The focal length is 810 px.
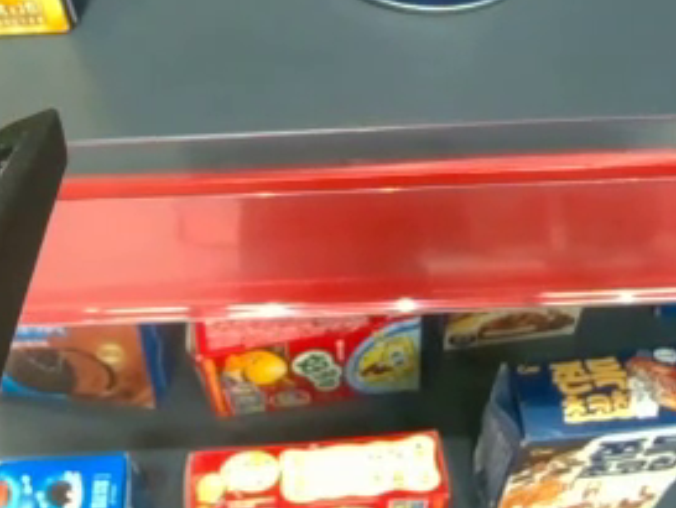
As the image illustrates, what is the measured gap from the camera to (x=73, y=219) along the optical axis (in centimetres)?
21.0

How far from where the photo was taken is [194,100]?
0.217m

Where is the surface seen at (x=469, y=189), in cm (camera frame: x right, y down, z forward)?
(3.4, -1.7, 21.0)

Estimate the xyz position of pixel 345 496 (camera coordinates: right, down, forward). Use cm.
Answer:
(0.3, 12.4, 42.5)

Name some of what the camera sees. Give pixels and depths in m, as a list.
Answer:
- lower-tier goods (315,496): 0.425 m

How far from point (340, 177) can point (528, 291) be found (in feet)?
0.205

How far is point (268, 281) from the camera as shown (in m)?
0.221

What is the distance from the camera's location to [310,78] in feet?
0.728

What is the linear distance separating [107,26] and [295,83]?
0.061 m

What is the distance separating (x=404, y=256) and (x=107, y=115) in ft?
0.291

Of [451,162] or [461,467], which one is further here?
[461,467]

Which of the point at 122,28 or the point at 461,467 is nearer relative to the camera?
the point at 122,28

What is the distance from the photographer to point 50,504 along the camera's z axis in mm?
378

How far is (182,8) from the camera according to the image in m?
0.237

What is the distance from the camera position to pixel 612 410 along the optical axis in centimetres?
39.4

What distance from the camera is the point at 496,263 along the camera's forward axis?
223 mm

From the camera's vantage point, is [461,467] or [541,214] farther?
[461,467]

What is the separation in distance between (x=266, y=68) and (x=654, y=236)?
0.378ft
